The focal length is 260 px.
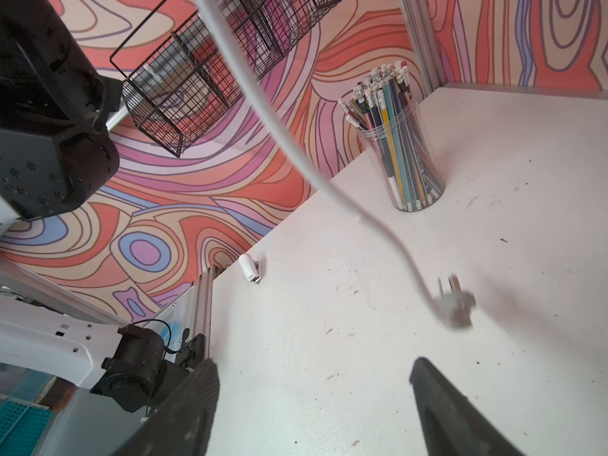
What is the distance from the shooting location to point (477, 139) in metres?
0.413

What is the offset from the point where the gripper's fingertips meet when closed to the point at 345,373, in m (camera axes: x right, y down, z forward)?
(0.047, 0.114, 0.212)

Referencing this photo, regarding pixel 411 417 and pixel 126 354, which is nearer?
pixel 411 417

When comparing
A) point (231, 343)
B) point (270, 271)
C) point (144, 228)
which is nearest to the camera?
point (231, 343)

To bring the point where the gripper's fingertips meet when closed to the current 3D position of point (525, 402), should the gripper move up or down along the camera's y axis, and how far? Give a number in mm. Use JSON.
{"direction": "down", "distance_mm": 83}

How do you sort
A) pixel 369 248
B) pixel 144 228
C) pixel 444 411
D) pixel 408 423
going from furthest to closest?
pixel 144 228 > pixel 369 248 > pixel 408 423 > pixel 444 411

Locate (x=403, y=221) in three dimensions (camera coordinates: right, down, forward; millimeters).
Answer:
(158, -10, 399)

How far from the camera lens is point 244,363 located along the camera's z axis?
41.7 centimetres

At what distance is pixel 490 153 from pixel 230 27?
49.1 centimetres

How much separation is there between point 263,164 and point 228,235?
7.75 inches

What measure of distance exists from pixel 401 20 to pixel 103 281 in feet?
2.958

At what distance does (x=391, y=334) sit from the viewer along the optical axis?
0.302 metres

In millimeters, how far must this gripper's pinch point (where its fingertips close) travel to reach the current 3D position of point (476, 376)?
222

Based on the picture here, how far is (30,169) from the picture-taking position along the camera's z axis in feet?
0.669

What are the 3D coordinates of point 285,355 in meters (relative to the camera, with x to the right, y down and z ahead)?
(-0.027, 0.177, 0.379)

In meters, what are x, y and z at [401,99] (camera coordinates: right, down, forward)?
(0.119, -0.145, 0.305)

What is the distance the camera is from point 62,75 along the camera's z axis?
0.178 m

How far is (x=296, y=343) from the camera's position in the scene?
0.380 m

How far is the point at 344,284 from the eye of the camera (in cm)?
39.3

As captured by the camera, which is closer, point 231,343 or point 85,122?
point 85,122

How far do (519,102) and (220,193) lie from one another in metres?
0.609

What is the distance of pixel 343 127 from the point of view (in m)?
0.625

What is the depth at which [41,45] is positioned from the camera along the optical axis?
16.2 cm

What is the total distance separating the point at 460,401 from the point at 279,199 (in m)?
0.617

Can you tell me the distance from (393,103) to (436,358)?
27.2cm

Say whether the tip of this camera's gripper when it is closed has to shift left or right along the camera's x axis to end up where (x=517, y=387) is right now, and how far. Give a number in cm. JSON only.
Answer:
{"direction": "right", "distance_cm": 17.9}
